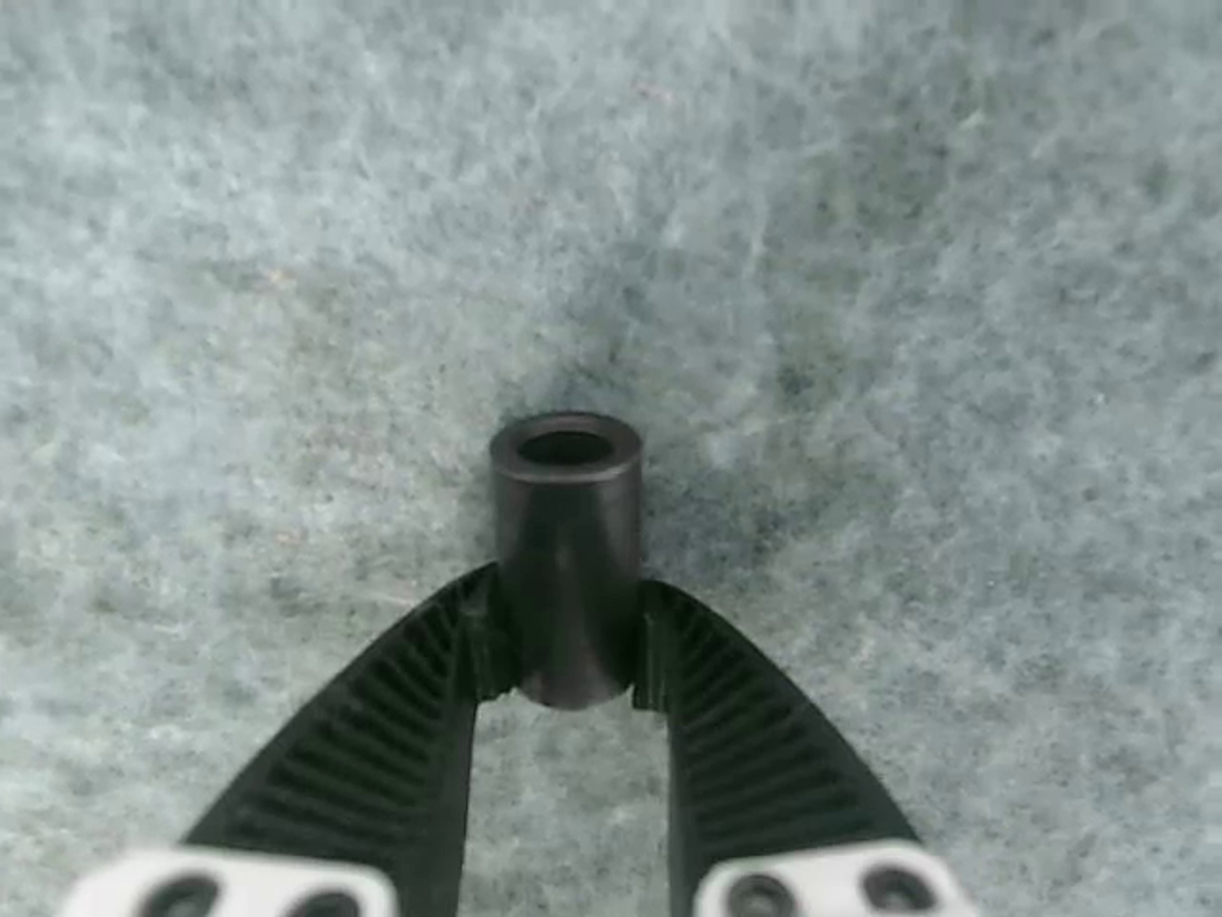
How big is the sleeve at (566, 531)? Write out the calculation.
Real span ≈ 4.0 cm
Opposite edges: (566, 411), (566, 709)
Span in the image = 709 - 411 = 298 px
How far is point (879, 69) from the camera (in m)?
0.106
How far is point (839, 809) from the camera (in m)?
0.083
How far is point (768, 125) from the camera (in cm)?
10.8
